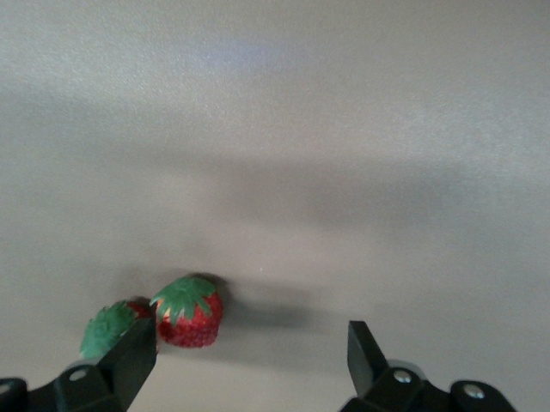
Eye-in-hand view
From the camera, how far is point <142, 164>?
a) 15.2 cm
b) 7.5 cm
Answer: a
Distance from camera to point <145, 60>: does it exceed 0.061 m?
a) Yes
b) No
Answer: a
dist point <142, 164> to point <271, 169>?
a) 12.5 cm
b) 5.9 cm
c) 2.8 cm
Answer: b
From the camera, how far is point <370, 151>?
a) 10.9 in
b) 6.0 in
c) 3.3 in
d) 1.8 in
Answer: b
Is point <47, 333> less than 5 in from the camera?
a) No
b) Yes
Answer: a
